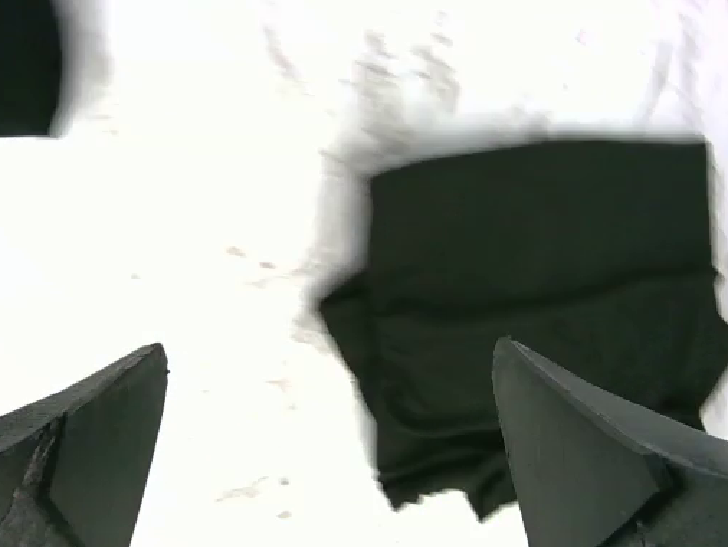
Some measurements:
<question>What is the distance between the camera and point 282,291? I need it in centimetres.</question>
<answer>approx. 35.0 cm</answer>
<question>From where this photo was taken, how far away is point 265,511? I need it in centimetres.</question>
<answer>approx. 37.4 cm</answer>
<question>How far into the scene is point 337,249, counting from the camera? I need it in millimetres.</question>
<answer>approx. 354 mm</answer>
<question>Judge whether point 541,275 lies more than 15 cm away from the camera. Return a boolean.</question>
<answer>true</answer>
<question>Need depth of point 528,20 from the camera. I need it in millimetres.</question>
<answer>approx. 357 mm</answer>
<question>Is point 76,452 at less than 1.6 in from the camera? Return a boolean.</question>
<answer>false</answer>
